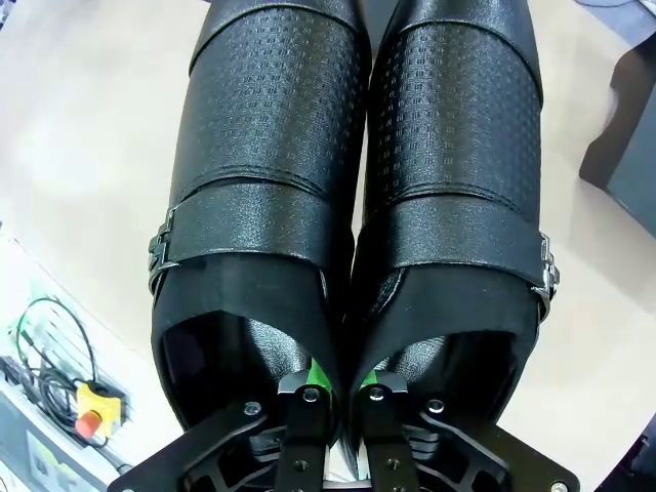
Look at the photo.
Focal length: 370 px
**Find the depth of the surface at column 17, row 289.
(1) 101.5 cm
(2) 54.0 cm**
2

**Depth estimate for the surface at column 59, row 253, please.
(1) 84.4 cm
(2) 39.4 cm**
2

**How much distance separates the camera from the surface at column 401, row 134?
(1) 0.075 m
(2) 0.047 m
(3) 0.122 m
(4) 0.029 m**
3

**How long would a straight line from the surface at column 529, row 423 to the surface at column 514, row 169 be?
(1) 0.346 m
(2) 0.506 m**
1

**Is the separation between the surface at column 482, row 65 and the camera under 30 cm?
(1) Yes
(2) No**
1

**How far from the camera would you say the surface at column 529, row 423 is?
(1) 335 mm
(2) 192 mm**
1

